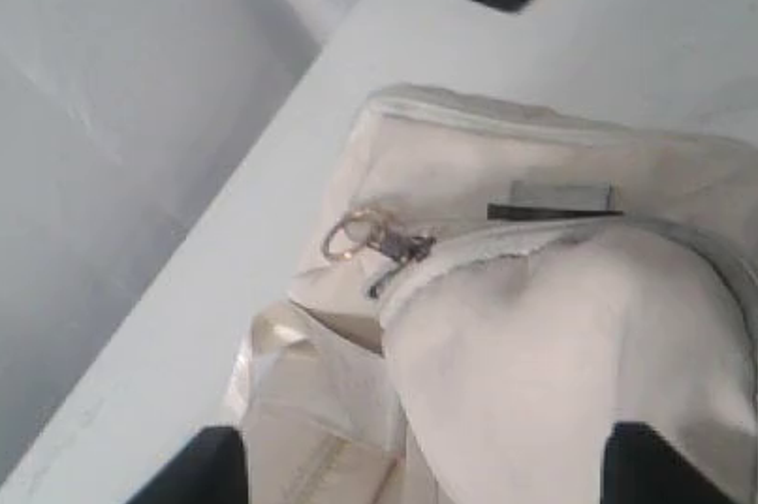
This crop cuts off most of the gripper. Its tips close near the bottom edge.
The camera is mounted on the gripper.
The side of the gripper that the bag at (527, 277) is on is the right.
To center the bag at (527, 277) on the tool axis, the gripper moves 3.5 cm right and 3.8 cm down.
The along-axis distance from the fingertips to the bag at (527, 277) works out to 16.3 cm.
